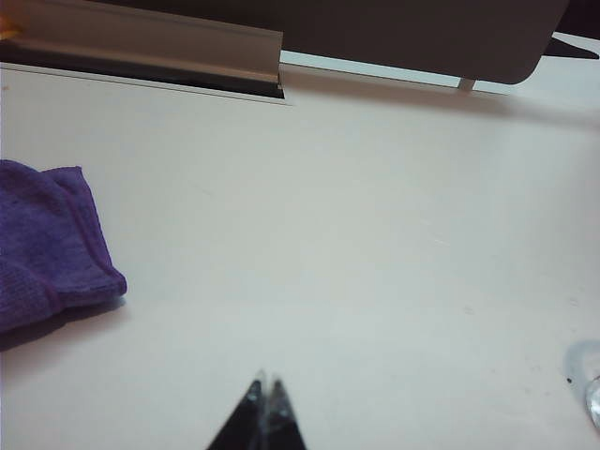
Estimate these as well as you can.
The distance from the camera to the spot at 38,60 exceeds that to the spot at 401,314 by 20.9 centimeters.
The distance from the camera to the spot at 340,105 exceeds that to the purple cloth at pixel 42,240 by 29.2 centimeters.
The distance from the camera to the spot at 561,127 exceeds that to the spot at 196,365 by 42.4 centimeters.
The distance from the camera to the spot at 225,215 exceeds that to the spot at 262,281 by 4.9 centimeters.
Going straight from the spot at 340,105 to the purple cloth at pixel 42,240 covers 39.6 centimeters.
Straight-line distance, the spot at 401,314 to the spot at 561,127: 53.2 centimeters.
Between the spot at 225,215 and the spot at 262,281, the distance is 7.5 centimeters.
